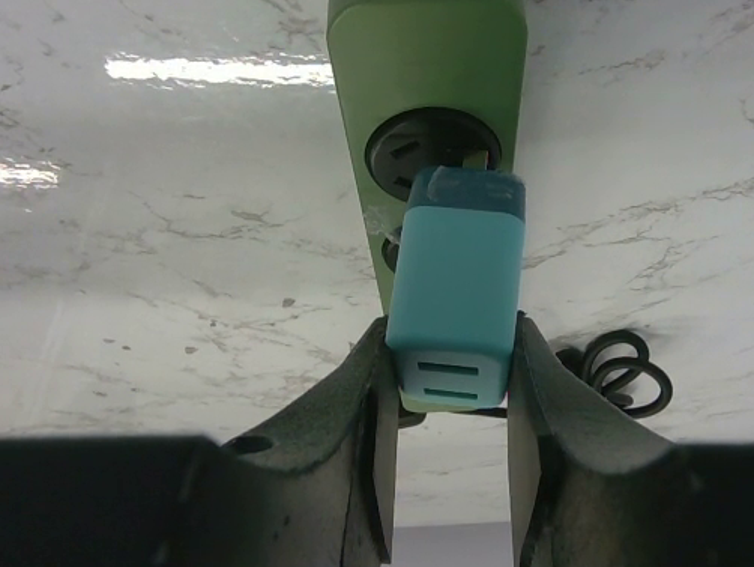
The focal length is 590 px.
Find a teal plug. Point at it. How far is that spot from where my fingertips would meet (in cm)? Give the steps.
Where the fingertips would meet: pixel (455, 325), depth ≈ 14.9 cm
Teal plug: pixel (451, 325), depth ≈ 11.6 cm
Forward = object depth − fingertip depth = 11.6 − 14.9 = -3.3 cm
Right of the fingertips ≈ 0.0 cm
Down from the fingertips ≈ -0.4 cm
Total distance = √(forward² + right² + down²) = √((-3.3)² + 0.0² + (-0.4)²) = 3.3 cm
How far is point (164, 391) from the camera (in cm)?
38.4
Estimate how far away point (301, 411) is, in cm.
8.6
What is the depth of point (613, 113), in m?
0.19
